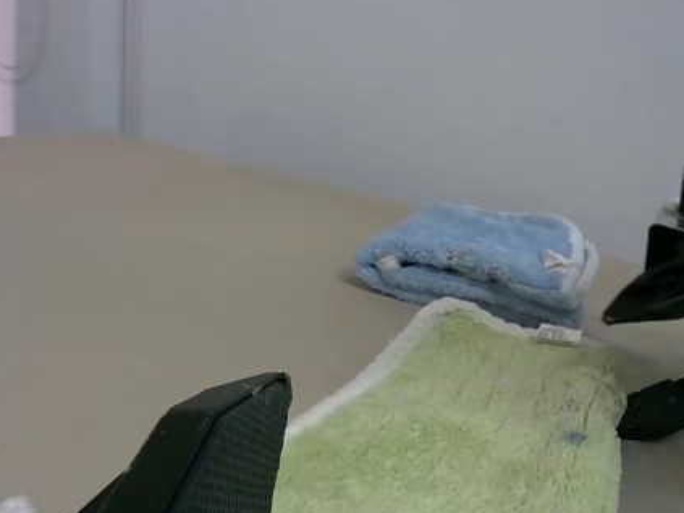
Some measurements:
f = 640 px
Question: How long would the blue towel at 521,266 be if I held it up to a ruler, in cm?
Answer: 13.0 centimetres

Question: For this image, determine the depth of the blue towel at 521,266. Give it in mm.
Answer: 365 millimetres

